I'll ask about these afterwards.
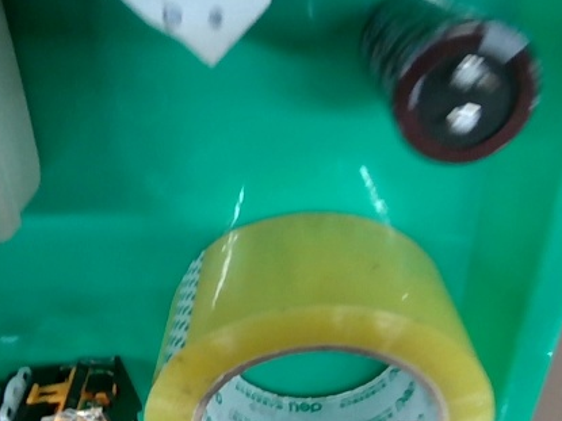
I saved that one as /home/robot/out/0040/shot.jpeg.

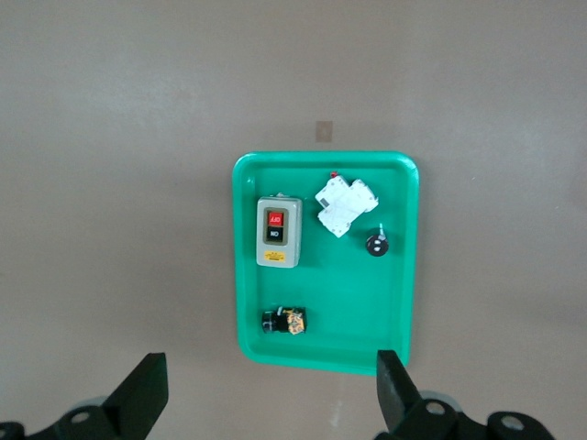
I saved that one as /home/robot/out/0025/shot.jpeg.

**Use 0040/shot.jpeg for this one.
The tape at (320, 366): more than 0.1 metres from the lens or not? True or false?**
True

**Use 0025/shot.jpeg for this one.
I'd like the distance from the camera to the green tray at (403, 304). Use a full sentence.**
Relative to the camera, the green tray at (403, 304) sits at a depth of 0.497 metres.

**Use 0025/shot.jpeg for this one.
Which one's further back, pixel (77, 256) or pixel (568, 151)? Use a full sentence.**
Between pixel (568, 151) and pixel (77, 256), the one that lies farther from the camera is pixel (77, 256).

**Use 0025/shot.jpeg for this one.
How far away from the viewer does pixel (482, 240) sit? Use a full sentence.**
Looking through the camera, pixel (482, 240) is about 0.487 metres away.

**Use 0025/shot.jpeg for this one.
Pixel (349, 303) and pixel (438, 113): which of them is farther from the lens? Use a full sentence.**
Between pixel (349, 303) and pixel (438, 113), the more distant from the lens is pixel (349, 303).

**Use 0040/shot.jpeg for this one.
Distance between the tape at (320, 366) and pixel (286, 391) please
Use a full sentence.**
The segment joining the tape at (320, 366) and pixel (286, 391) has a length of 0.021 metres.

